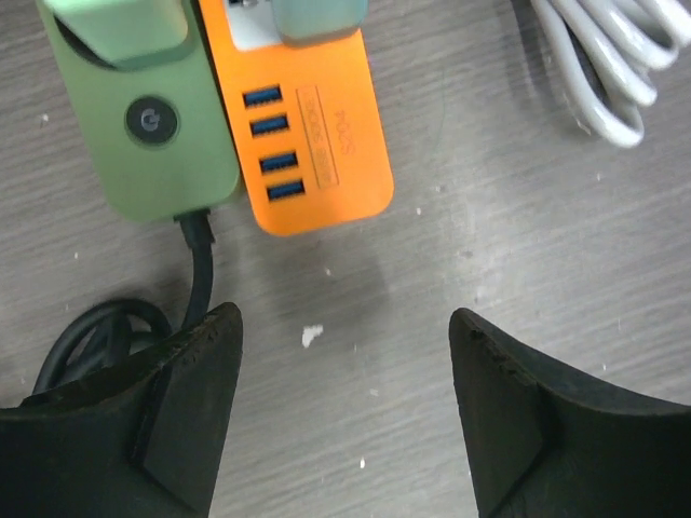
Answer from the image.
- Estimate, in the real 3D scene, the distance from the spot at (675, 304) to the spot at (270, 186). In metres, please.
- I get 0.186 m.
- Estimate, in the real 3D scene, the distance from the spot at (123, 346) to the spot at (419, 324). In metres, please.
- I get 0.113 m.
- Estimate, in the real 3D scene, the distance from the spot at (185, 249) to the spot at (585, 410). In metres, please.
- I get 0.157 m.
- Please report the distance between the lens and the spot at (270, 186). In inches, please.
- 6.2 in from the camera.
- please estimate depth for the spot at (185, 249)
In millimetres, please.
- Approximately 185 mm.
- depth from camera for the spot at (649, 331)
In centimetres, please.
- Approximately 20.6 cm.
